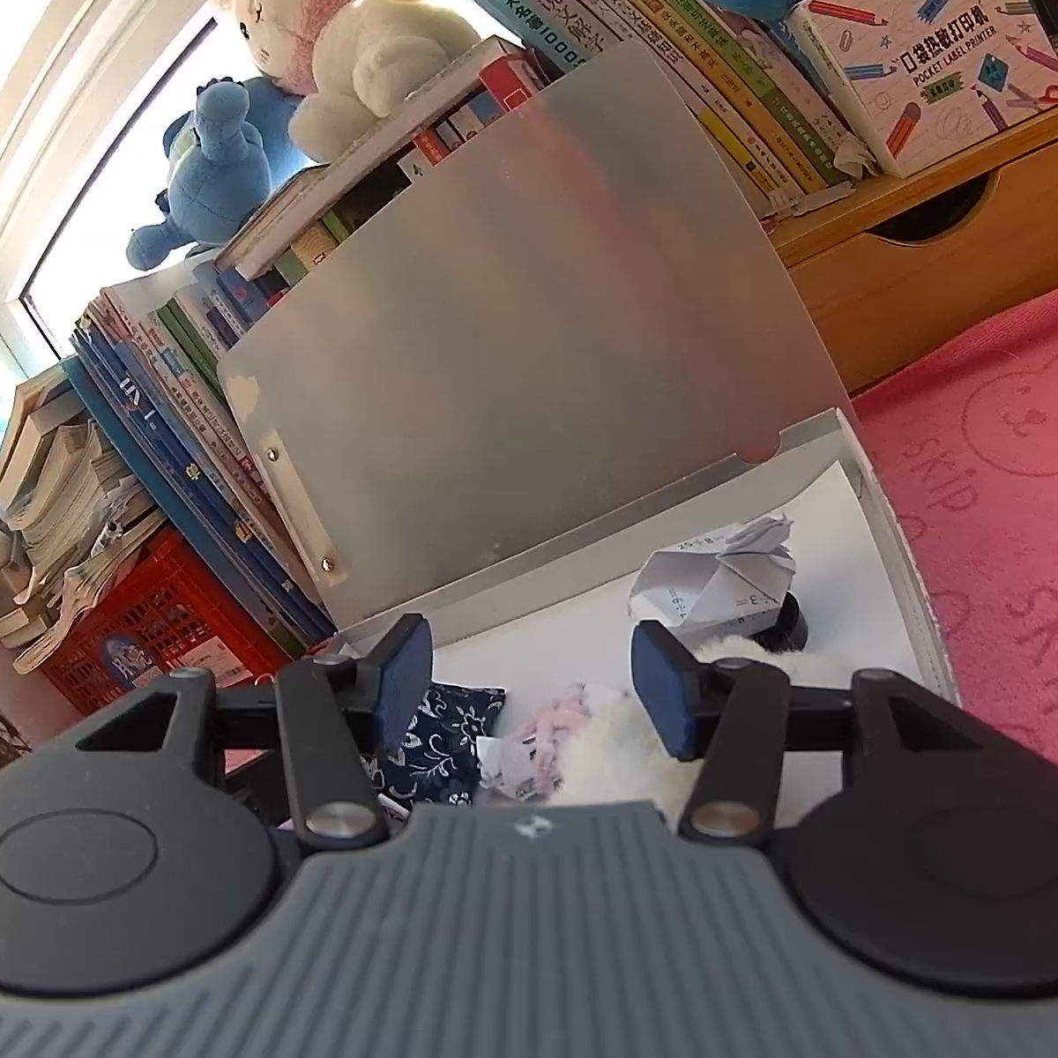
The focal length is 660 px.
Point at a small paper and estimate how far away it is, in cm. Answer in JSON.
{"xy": [726, 574], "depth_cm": 19.4}
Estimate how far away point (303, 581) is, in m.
0.420
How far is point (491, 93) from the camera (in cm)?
27.6
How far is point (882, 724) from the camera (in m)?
0.070
